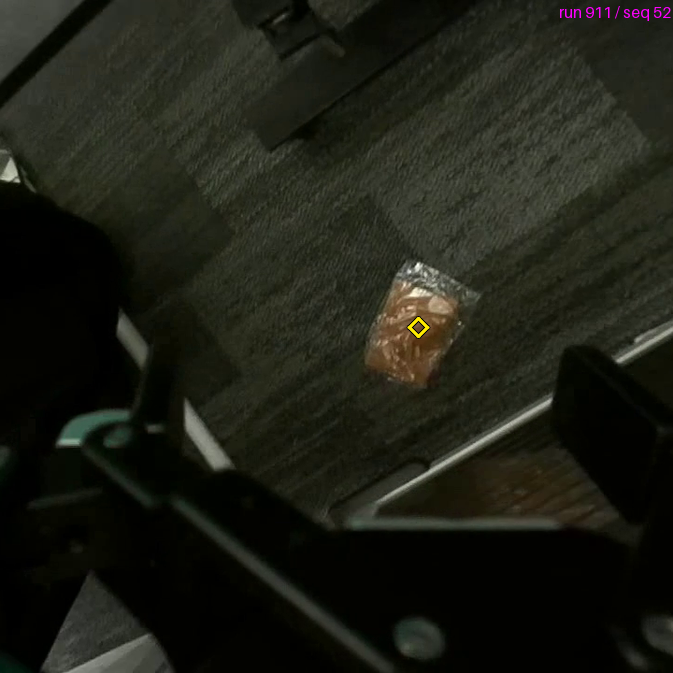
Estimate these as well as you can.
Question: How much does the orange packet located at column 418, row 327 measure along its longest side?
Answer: About 0.190 metres

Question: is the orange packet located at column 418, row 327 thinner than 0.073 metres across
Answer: Nope

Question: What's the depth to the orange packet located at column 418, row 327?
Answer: About 1.085 metres

